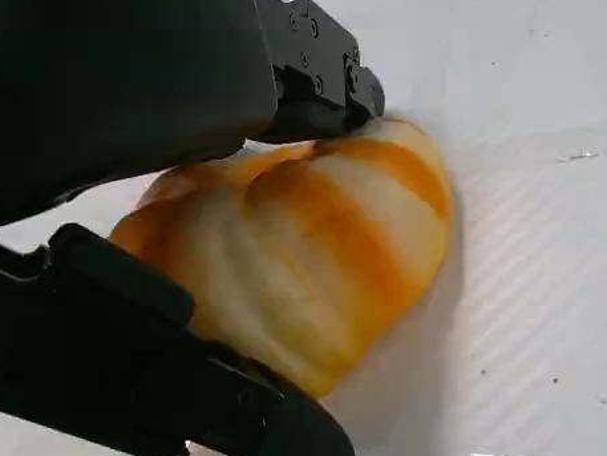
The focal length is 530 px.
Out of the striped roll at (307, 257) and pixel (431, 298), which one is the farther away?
Pixel (431, 298).
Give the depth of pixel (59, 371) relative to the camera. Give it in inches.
About 3.1 in.
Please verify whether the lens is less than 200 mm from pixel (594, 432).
Yes.
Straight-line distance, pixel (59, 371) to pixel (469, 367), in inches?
About 3.6 in.
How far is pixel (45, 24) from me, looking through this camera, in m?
About 0.064 m.
